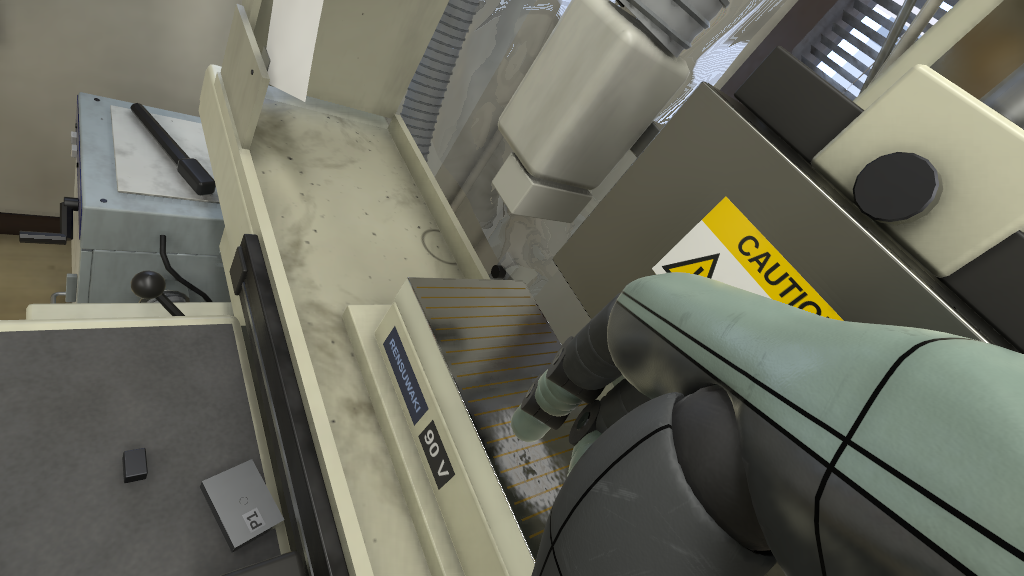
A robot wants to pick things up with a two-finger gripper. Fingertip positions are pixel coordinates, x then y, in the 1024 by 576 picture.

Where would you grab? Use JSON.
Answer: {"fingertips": [[103, 473], [162, 462]]}

